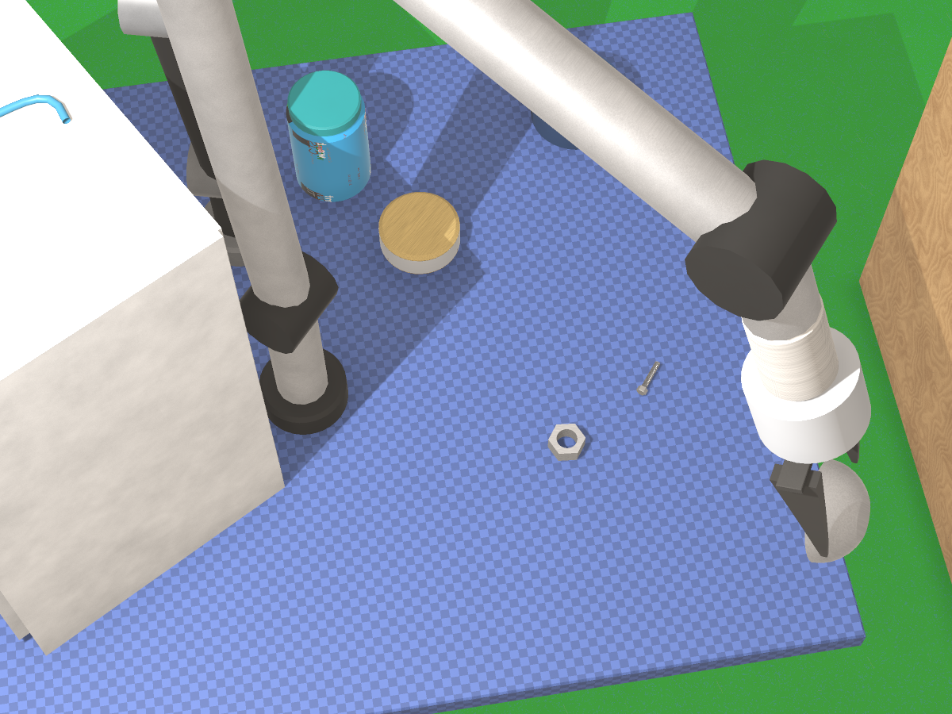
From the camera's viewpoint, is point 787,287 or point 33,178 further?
point 33,178

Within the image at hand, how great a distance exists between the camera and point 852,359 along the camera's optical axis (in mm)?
1160

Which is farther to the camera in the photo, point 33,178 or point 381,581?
point 381,581

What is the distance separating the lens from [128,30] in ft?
4.691

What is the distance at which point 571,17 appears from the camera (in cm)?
289.5

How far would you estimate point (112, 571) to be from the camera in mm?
1596

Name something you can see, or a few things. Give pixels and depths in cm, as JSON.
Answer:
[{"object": "can", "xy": [419, 232], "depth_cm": 181.0}, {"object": "bowl", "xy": [842, 512], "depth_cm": 128.4}]

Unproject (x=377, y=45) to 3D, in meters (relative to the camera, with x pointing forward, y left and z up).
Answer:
(2.869, 0.163, 0.513)

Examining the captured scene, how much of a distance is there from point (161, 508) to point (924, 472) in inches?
51.01

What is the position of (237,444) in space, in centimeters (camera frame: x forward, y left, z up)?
(157.5, 21.6, -7.9)

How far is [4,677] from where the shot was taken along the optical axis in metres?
1.625

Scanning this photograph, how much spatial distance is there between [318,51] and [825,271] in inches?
35.39

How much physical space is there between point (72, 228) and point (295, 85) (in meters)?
0.517

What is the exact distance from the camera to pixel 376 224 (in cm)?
185.6

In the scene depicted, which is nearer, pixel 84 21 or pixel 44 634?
pixel 44 634

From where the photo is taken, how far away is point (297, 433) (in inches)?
68.33

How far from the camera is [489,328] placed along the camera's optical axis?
1797 millimetres

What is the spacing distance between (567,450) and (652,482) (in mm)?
90
